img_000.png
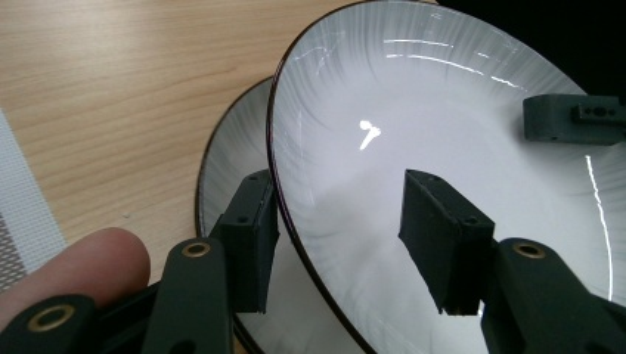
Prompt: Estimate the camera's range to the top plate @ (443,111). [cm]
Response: ~18.9 cm

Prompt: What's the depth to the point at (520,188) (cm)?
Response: ~17.9 cm

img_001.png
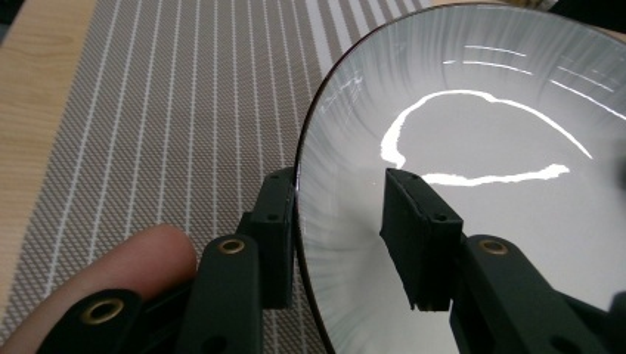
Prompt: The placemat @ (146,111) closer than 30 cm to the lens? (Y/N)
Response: Y

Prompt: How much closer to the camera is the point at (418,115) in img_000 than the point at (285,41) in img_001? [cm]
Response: 5.9 cm

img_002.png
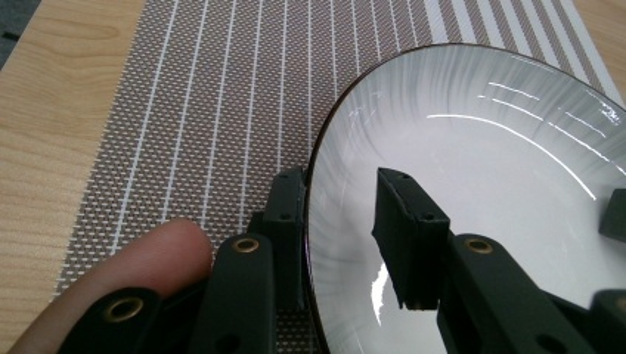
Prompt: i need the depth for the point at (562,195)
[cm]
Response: ~16.1 cm

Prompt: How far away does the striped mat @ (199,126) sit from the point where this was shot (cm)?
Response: ~12.5 cm

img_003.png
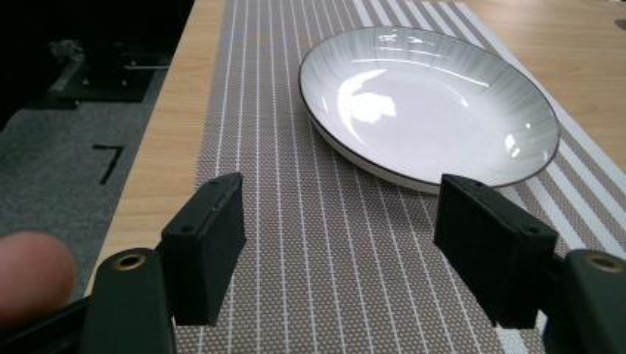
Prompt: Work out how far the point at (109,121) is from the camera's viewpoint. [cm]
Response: ~113.1 cm

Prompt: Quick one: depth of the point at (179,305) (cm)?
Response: ~6.9 cm

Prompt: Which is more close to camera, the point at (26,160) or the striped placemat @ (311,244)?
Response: The striped placemat @ (311,244)

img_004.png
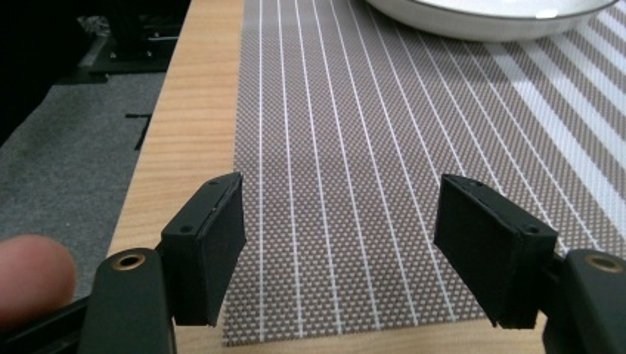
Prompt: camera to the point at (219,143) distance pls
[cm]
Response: ~15.2 cm

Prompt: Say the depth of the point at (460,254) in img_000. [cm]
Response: ~7.2 cm

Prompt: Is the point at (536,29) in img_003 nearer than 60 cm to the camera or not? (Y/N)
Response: Y

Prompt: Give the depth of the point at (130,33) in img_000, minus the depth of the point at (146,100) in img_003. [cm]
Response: -101.4 cm

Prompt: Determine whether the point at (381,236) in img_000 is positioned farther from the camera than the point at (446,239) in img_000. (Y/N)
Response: Y

